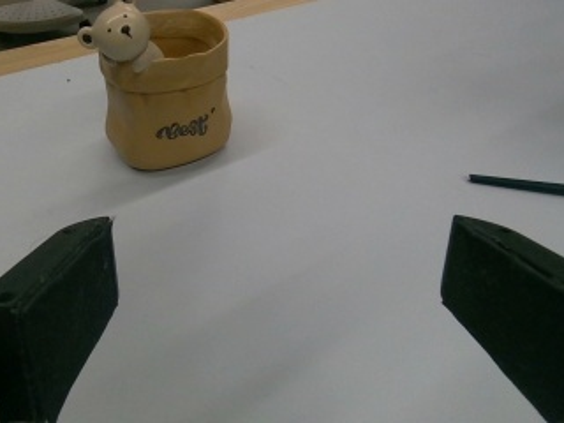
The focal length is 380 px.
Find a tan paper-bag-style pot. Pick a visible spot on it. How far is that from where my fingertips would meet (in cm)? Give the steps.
Where the fingertips would meet: pixel (273, 236), depth: about 11.4 cm
Tan paper-bag-style pot: pixel (168, 124), depth: about 22.9 cm
Forward = object depth - fingertip depth = 22.9 - 11.4 = 11.5 cm
Right of the fingertips: about -5.3 cm
Down from the fingertips: about -5.9 cm
Distance = sqrt(forward^2 + right^2 + down^2) = sqrt(11.5^2 + (-5.3)^2 + (-5.9)^2) = 14.0 cm
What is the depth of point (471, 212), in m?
0.240
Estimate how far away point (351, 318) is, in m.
0.191
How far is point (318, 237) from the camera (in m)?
0.224
